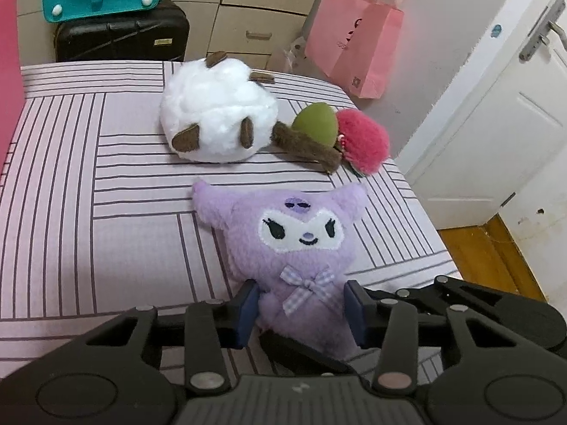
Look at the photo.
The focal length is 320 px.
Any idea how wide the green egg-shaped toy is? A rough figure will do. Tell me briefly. About 3 cm, judging by the image.
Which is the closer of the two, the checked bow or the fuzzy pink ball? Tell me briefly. The closer one is the checked bow.
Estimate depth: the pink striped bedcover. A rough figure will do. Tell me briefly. The depth is 16 cm.
